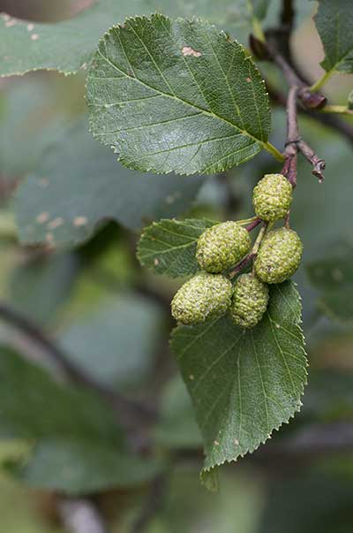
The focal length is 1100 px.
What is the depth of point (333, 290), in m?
0.37
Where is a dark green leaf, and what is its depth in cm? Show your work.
Location: (244, 376)
Opposite edges: (205, 469), (286, 282)
Size in pixels = √((286 − 205)² + (469 − 282)²) = 204 px
Physical size ≈ 5.2 cm
Depth = focal length × physical size ÷ size in pixels = 1100 × 5.2 ÷ 204 = 28.0 cm
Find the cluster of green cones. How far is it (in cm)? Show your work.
Location: (233, 252)
Opposite edges: (194, 324), (291, 186)
Size in pixels = √((291 − 194)² + (324 − 186)²) = 169 px
Physical size ≈ 4.0 cm
Depth = focal length × physical size ÷ size in pixels = 1100 × 4.0 ÷ 169 = 26.0 cm
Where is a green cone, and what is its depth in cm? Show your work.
Location: (202, 299)
Opposite edges: (173, 315), (230, 283)
Size in pixels = √((230 − 173)² + (315 − 283)²) = 65 px
Physical size ≈ 1.6 cm
Depth = focal length × physical size ÷ size in pixels = 1100 × 1.6 ÷ 65 = 27.1 cm
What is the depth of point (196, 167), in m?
0.28
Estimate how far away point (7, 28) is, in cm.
32.4
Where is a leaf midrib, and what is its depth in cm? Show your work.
Location: (184, 102)
Opposite edges: (98, 52), (267, 144)
Size in pixels = √((267 − 98)² + (144 − 52)²) = 192 px
Physical size ≈ 4.9 cm
Depth = focal length × physical size ÷ size in pixels = 1100 × 4.9 ÷ 192 = 28.1 cm
